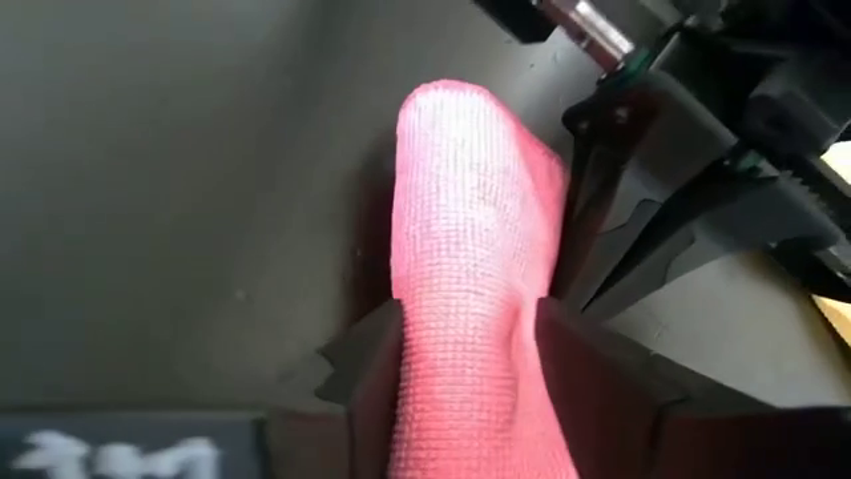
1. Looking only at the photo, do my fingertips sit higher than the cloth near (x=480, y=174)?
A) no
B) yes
A)
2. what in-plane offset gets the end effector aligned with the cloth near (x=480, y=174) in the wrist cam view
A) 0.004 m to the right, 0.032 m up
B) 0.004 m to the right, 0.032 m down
A)
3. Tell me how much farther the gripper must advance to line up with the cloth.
0.016 m.
